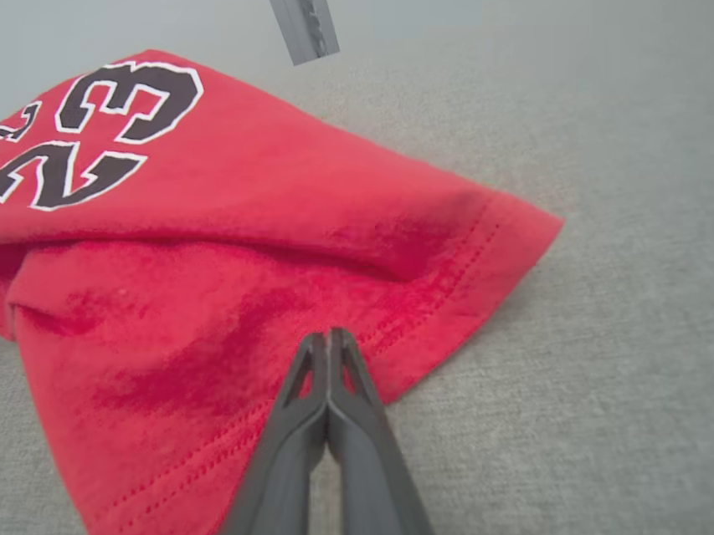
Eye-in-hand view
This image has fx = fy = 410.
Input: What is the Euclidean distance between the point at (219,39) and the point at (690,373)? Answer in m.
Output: 0.658 m.
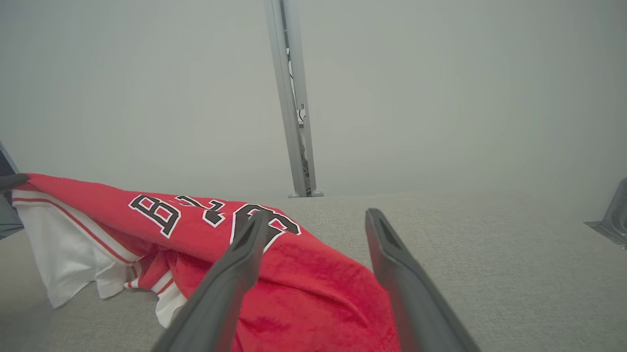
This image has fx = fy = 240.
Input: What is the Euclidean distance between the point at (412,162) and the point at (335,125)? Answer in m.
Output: 0.247 m.
